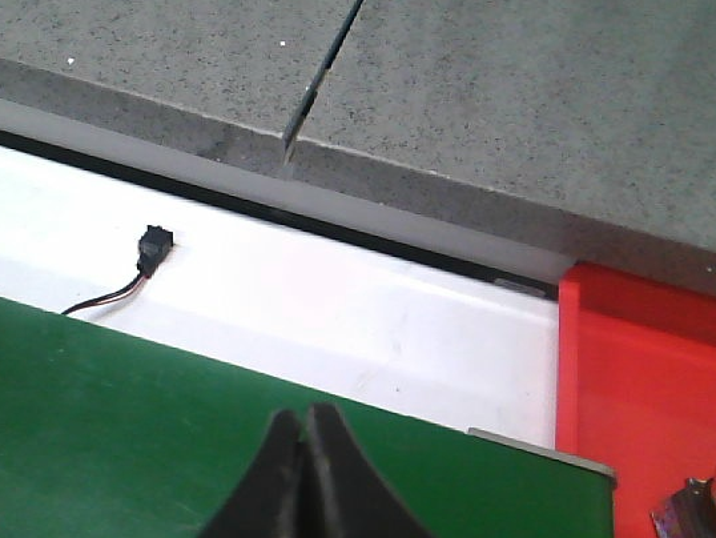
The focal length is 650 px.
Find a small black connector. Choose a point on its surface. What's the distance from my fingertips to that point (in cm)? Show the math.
Where the fingertips would meet: at (315, 460), depth ≈ 11.7 cm
Small black connector: at (157, 243), depth ≈ 48.8 cm
Ahead = object depth - fingertip depth = 48.8 - 11.7 = 37.1 cm
Right of the fingertips ≈ -10.8 cm
Down from the fingertips ≈ -6.0 cm
Straight-line distance = √(ahead² + right² + down²) = √(37.1² + (-10.8)² + (-6.0)²) = 39.1 cm
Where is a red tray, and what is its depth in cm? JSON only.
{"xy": [644, 345], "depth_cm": 48.4}
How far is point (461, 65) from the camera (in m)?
0.532
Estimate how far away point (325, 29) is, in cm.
54.5
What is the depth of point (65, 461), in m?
0.315
